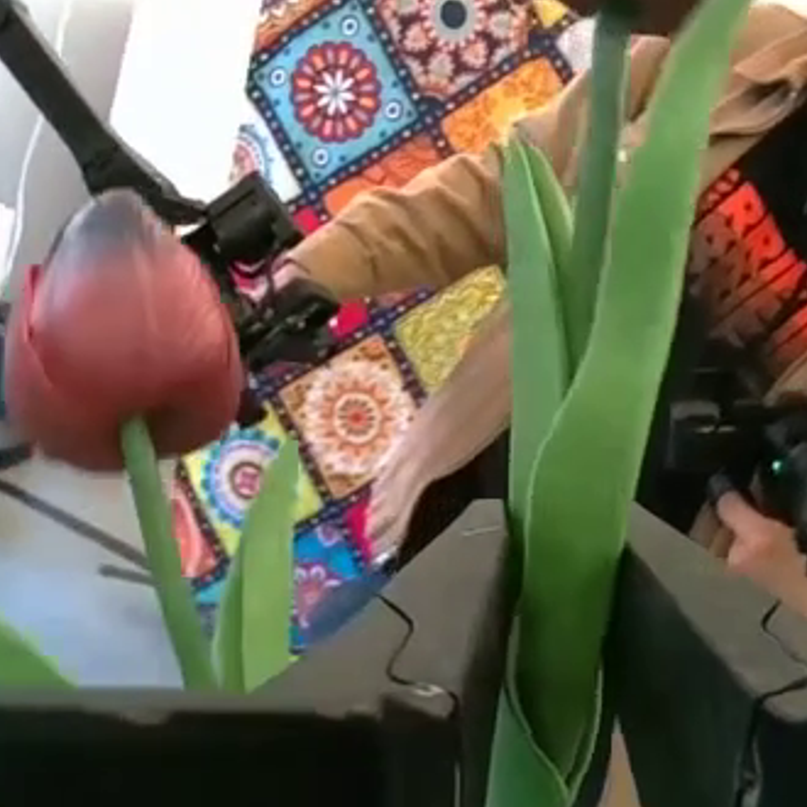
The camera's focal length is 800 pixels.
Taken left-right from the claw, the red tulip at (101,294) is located 7 centimetres to the left.
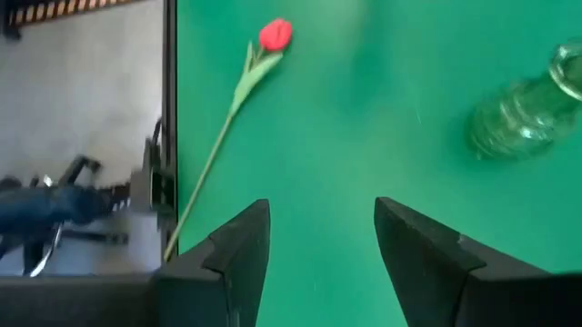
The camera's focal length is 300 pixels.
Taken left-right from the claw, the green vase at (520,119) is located 18 centimetres to the right.
